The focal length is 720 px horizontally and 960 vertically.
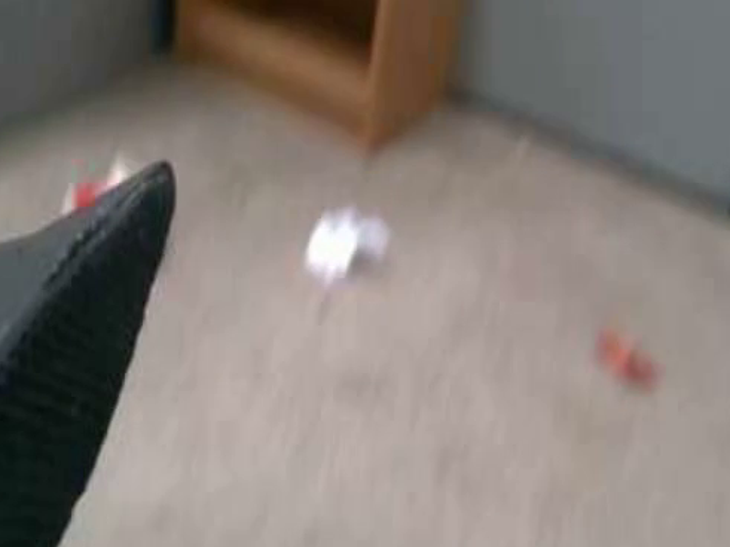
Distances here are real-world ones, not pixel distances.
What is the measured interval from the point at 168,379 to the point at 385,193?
42.4 centimetres

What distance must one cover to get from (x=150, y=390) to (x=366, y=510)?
21.9 cm

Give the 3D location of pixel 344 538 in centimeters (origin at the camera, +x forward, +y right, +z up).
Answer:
(60.4, -1.5, -15.8)

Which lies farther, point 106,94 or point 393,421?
point 106,94

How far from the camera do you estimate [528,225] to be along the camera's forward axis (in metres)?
1.041

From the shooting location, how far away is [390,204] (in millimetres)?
1018

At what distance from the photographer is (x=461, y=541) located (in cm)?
61.5

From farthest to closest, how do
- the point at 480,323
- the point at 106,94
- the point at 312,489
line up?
the point at 106,94 → the point at 480,323 → the point at 312,489

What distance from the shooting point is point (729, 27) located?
108.9 centimetres

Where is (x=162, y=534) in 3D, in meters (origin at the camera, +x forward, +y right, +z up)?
(0.585, -0.152, -0.147)

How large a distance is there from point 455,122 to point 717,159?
1.476ft

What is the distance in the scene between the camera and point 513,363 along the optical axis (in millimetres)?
802

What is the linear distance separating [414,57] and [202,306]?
0.538 meters

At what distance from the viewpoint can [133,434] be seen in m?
0.654

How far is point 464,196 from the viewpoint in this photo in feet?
3.541

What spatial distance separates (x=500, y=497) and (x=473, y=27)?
0.816 metres

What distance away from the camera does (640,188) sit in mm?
1200

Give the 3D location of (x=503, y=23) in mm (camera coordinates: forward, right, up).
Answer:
(1271, 251, 341)

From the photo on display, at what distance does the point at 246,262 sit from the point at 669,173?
30.20 inches

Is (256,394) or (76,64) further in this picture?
(76,64)

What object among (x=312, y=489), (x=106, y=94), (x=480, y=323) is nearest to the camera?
(x=312, y=489)

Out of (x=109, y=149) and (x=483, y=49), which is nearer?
(x=109, y=149)

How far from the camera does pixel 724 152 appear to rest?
1155mm
